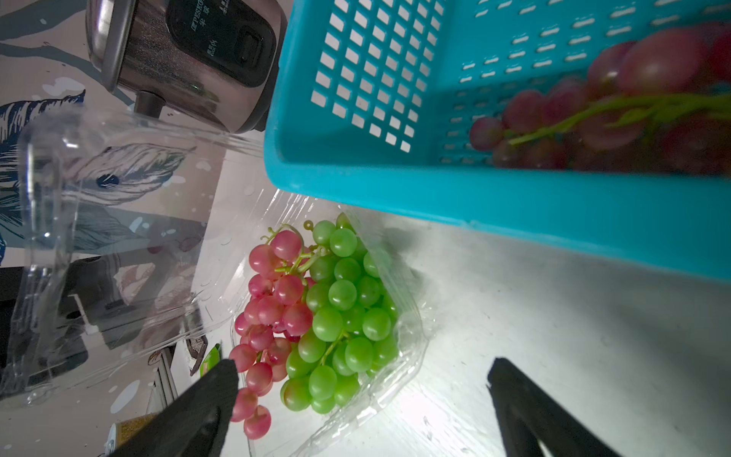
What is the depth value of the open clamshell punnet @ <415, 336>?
17.3 cm.
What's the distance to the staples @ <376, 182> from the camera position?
Not visible.
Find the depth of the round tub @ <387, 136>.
No round tub in this image.
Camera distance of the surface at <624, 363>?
11.0 cm.
